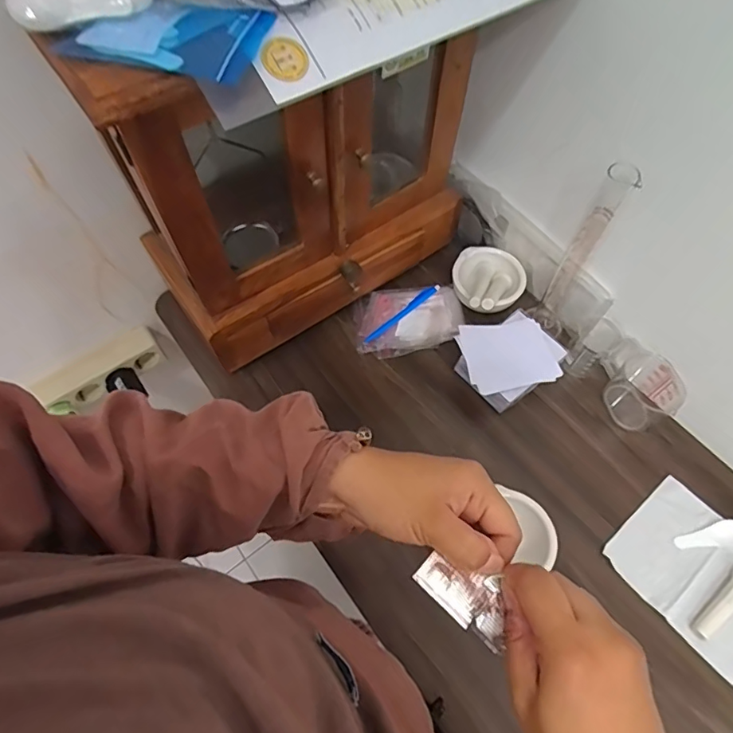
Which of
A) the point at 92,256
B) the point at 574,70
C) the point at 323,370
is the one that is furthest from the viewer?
the point at 323,370

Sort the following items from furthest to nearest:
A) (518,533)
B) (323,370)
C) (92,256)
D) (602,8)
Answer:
(323,370)
(92,256)
(602,8)
(518,533)

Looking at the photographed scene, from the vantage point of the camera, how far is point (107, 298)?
0.67m

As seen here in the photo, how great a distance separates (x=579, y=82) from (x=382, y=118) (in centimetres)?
24.5

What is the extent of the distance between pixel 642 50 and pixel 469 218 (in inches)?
11.05

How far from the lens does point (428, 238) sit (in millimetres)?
687

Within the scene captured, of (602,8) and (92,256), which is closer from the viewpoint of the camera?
(602,8)

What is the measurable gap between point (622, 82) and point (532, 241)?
20.8 cm

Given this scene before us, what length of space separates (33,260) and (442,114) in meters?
0.47

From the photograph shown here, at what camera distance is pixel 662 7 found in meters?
0.45

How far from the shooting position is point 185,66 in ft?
1.03

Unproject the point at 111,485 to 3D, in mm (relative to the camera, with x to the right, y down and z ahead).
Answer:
(-140, 66, 276)

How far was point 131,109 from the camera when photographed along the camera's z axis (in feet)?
1.05

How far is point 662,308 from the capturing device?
0.57 m

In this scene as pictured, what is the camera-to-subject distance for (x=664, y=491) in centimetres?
59.4

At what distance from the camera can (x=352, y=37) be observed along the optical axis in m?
0.36

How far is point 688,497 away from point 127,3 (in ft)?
2.32

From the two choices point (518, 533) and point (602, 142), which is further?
point (602, 142)

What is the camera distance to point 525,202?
62.8cm

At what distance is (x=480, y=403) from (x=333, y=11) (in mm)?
455

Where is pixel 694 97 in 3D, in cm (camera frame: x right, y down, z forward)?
(31.8, -26.1, 48.6)

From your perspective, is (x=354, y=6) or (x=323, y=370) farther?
(x=323, y=370)

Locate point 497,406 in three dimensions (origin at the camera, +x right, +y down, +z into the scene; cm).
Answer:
(16.3, 5.0, 62.2)
